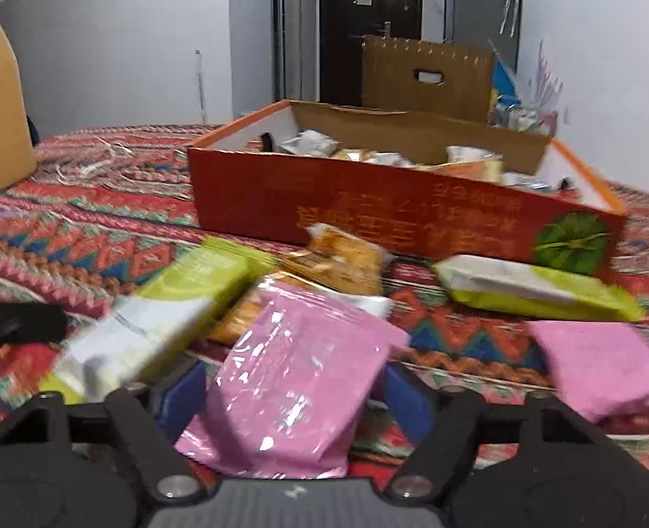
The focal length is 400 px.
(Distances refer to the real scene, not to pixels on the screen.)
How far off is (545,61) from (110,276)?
2.374 m

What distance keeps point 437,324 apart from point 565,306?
0.085 meters

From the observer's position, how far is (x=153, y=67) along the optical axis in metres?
2.572

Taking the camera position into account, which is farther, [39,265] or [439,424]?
[39,265]

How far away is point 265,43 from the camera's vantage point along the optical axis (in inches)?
116.83

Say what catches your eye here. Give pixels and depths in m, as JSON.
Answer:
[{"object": "pink packet", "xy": [296, 371], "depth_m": 0.141}, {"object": "blurred green-white packet", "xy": [157, 317], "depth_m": 0.193}, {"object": "open red cardboard box", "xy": [403, 210], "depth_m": 0.262}, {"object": "brown box", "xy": [425, 76], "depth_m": 1.069}]

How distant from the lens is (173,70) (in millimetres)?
2561

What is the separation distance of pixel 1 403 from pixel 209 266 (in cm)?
15.0

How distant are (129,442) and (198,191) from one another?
256mm

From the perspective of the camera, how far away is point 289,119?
0.456m

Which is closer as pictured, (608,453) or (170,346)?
(608,453)

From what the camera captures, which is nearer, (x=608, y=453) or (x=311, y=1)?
(x=608, y=453)

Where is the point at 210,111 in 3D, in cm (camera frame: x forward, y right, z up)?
(269.0, -82.2, 112.5)

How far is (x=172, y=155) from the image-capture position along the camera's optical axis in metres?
0.494

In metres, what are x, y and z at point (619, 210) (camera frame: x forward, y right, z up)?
(0.224, 0.210, 0.039)

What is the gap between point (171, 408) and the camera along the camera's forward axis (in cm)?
9.5

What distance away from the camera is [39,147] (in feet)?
2.013

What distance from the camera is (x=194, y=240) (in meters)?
0.301
